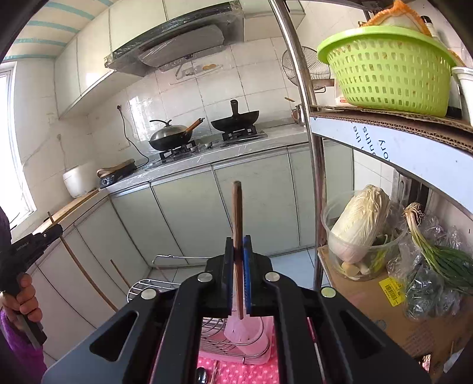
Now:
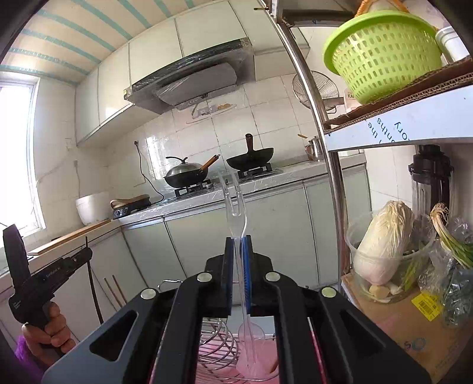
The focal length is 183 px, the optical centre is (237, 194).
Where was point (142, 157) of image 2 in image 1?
[125, 121]
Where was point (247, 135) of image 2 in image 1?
[232, 101]
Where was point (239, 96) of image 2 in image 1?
[226, 56]
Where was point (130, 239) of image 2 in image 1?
[118, 206]
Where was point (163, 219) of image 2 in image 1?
[149, 184]
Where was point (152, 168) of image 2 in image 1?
[136, 131]
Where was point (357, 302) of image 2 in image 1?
[330, 274]
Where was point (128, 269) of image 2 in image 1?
[119, 236]
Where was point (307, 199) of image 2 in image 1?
[290, 165]
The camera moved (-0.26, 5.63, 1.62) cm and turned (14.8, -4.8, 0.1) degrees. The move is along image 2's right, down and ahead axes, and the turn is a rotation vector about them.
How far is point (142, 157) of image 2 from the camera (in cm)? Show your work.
Match in image 1: (125, 121)
Lens distortion: too large to triangulate
Estimated depth ≈ 152.7 cm
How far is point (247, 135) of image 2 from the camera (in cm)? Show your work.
Match in image 1: (232, 101)
Lens distortion: too large to triangulate
Estimated depth ≈ 80.5 cm
